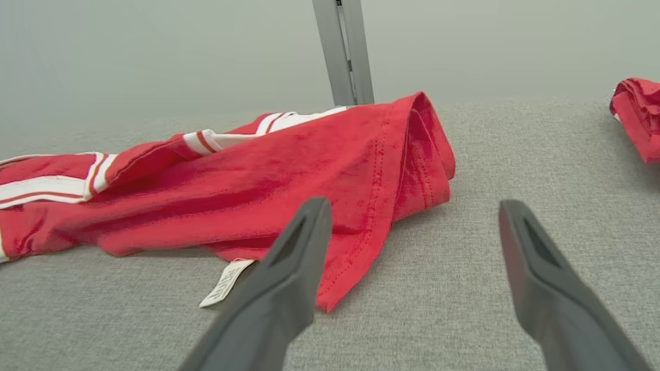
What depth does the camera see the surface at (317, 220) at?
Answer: Its depth is about 9.8 cm.
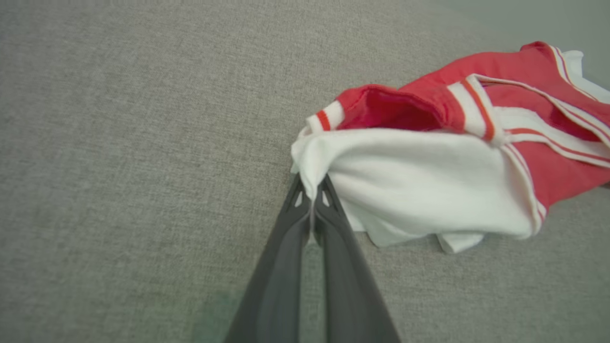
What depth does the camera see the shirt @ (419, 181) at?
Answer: Its depth is about 10.4 cm.
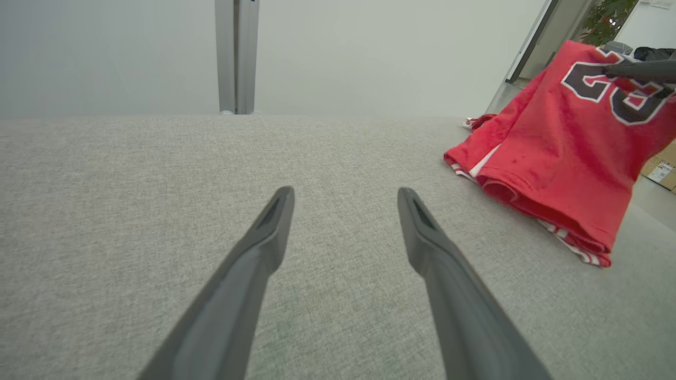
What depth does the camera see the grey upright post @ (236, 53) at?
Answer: Its depth is about 53.3 cm.
